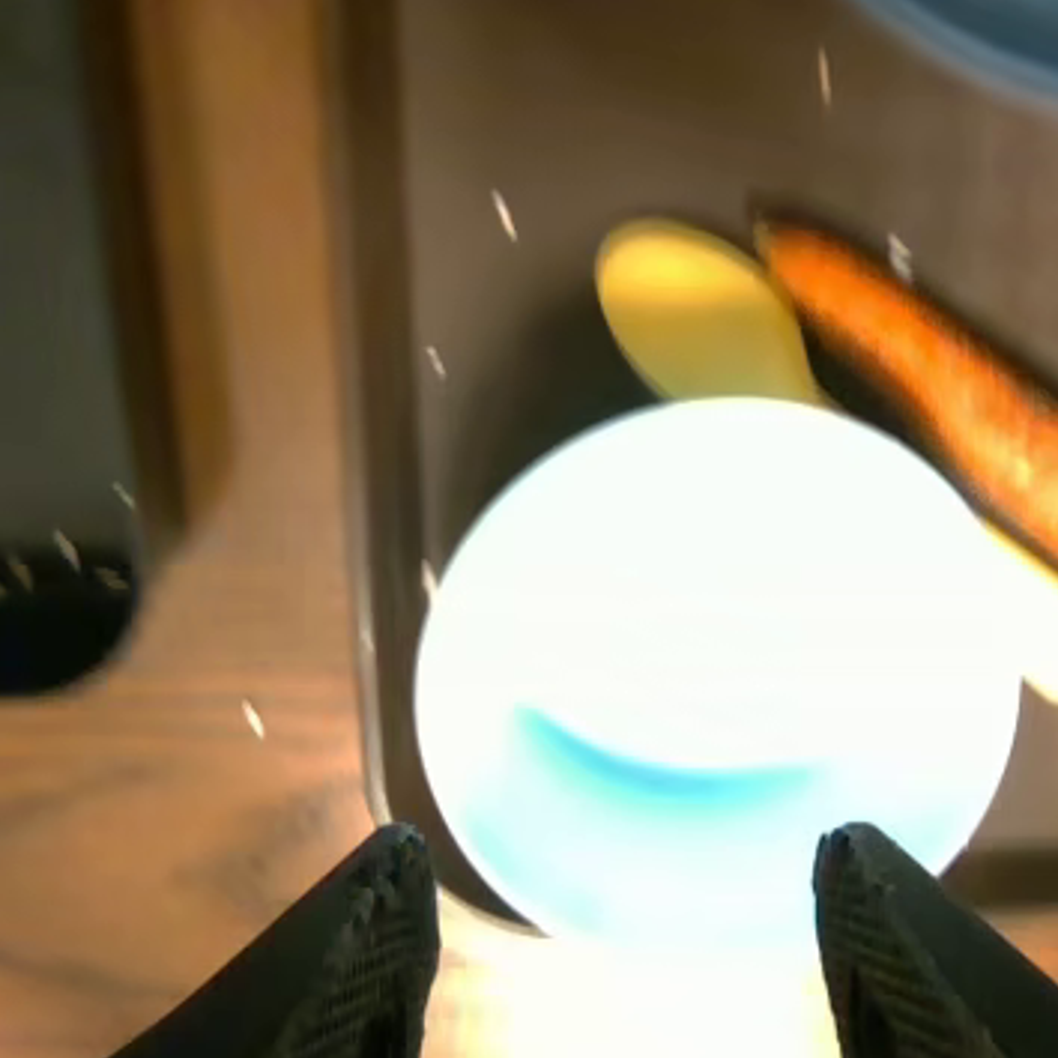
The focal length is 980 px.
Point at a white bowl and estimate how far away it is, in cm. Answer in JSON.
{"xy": [718, 673], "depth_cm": 23.9}
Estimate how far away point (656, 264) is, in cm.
21.0
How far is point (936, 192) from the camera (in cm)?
21.5
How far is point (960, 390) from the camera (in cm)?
20.7
